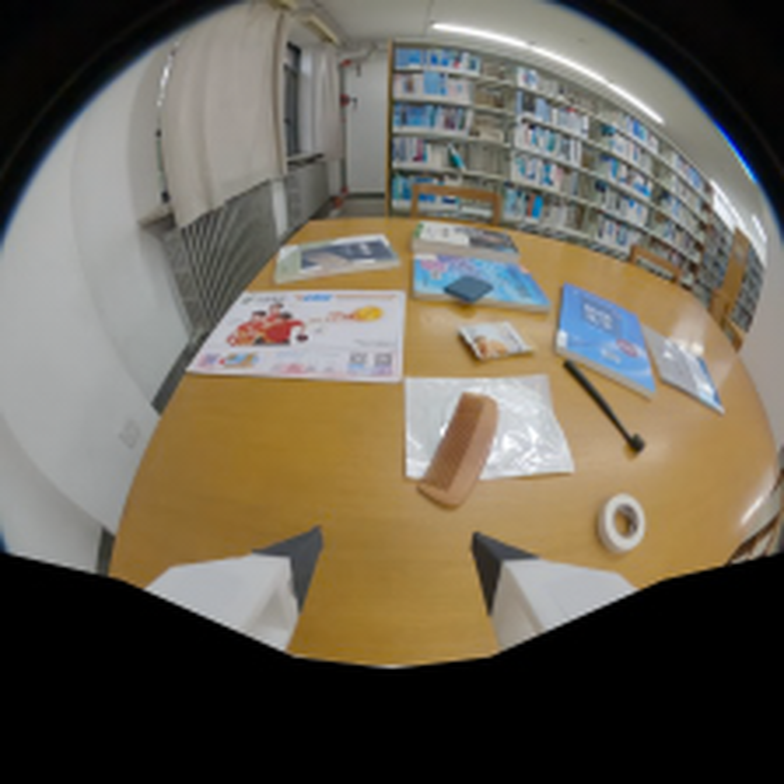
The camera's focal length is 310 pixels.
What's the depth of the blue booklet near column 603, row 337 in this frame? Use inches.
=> The blue booklet near column 603, row 337 sits about 17.2 inches away.
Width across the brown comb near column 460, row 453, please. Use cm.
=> 4.6 centimeters, roughly.
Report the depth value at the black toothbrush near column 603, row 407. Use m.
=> About 0.338 meters from the camera.
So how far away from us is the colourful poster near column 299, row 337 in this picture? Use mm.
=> It's roughly 426 millimeters from the lens.
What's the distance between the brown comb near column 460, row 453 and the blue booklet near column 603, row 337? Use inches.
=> Looks like 14.6 inches.
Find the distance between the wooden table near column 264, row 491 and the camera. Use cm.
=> 26.6 centimeters, roughly.
